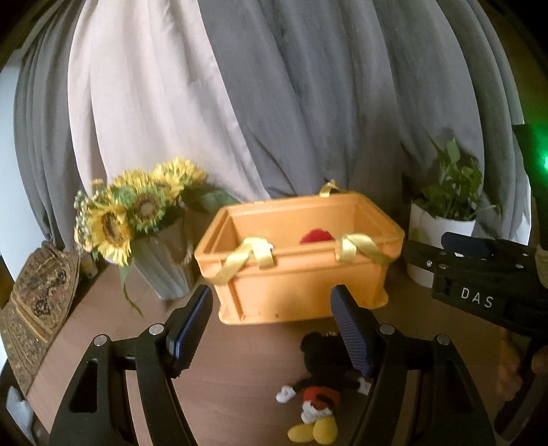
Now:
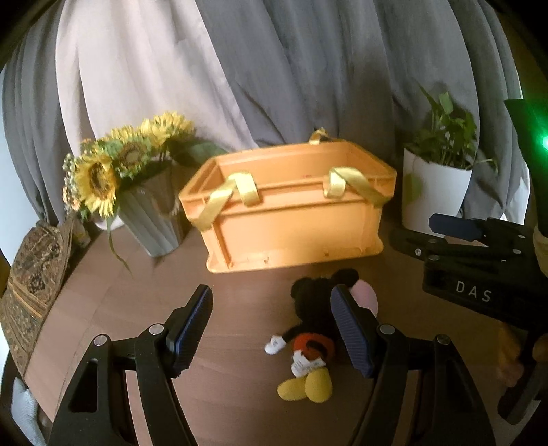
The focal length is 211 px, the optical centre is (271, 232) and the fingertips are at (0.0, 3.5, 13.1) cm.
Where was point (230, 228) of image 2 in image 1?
[244, 285]
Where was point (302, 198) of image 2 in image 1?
[314, 262]
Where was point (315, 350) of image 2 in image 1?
[324, 402]
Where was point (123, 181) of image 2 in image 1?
[137, 234]
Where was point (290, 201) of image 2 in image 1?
[303, 265]
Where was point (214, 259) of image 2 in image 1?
[226, 311]
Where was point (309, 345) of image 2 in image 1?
[318, 397]
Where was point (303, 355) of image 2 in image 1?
[312, 405]
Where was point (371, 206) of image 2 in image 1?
[379, 266]
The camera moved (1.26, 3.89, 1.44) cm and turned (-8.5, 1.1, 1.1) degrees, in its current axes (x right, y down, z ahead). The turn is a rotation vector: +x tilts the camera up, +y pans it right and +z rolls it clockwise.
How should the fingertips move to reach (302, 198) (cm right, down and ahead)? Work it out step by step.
Same point in image 1: (314, 262)
Lens distortion: small
Corrected for the turn = (314, 262) rotated by (8.5, -1.1, -1.1) degrees = (310, 230)
Disparity in y = 230 − 198 = 32 px
Pixels from centre = 230 − 232 = -2 px
Depth = (focal length × move down − pixels from centre × move ahead) ÷ disparity = (211 × 3.89 − (-2) × 1.44) ÷ 32 = (820.79 − (-2.88)) ÷ 32 = 823.67 ÷ 32 = 25.7 cm
Right of the camera = (x − centre x) × depth ÷ focal length = (302 − 271) × 25.7 ÷ 211 = 3.8 cm
Down from the camera = (y − centre y) × depth ÷ focal length = (198 − 232) × 25.7 ÷ 211 = -4.1 cm
Offset = (right, down, depth) − fingertips = (3.8, -4.1, 25.7) − (0.0, 3.5, 13.1) = (3.8, -7.6, 12.6) cm
Between the fingers? no
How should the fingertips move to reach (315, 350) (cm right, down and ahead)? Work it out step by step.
Same point in image 1: (324, 402)
Lens distortion: too large to triangulate
Estimated depth ≈ 17.2 cm
Right of the camera ≈ 4.1 cm
Down from the camera ≈ 10.9 cm
Offset = (right, down, depth) − fingertips = (4.1, 10.9, 17.2) − (0.0, 3.5, 13.1) = (4.1, 7.4, 4.1) cm
Between the fingers? no
